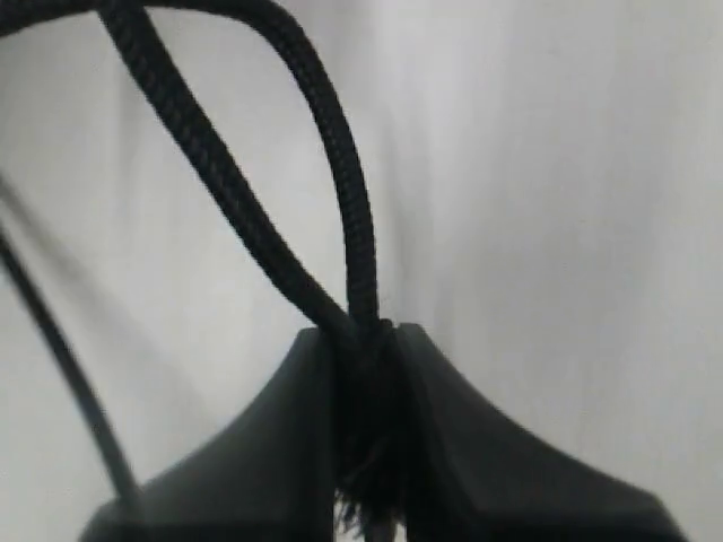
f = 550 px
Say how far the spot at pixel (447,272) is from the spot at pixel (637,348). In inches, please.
~2.5 inches
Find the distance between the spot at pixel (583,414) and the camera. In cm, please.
~18.1 centimetres
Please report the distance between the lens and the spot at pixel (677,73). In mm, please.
~163 millimetres
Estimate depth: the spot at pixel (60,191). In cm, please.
~20.2 centimetres
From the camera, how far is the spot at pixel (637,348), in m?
~0.175 metres
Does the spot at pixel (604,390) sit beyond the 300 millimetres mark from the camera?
no
